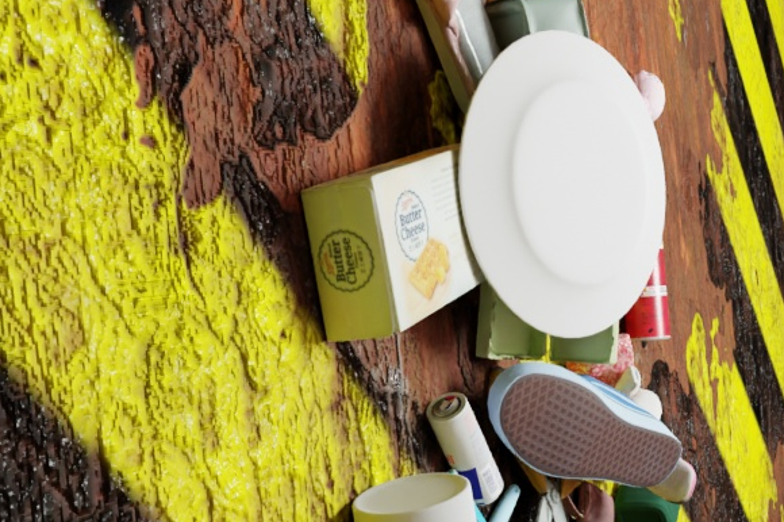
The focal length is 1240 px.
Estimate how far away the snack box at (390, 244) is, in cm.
88.8
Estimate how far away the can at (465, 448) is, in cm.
95.3
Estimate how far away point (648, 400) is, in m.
1.174
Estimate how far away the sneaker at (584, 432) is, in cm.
107.1
